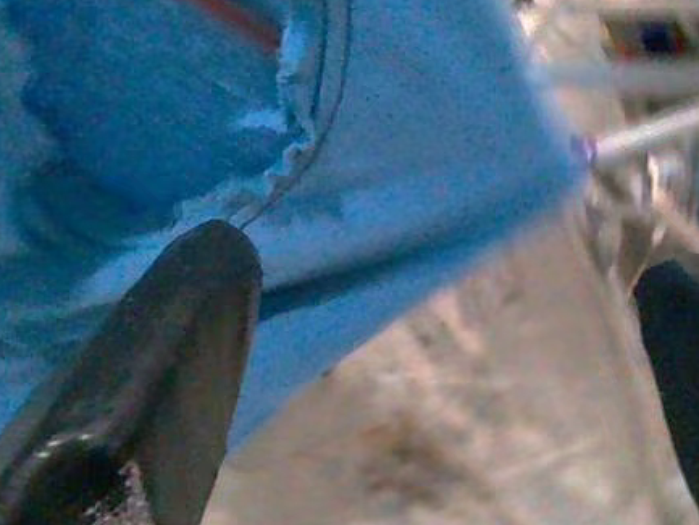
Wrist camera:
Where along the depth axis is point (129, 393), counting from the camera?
2.5 in.
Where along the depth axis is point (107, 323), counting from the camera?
2.9 in.
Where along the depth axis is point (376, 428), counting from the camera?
38.4 in.
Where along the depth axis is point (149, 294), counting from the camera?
3.1 in.
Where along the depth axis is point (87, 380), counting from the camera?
2.6 in.
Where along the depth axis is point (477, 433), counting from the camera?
43.4 in.
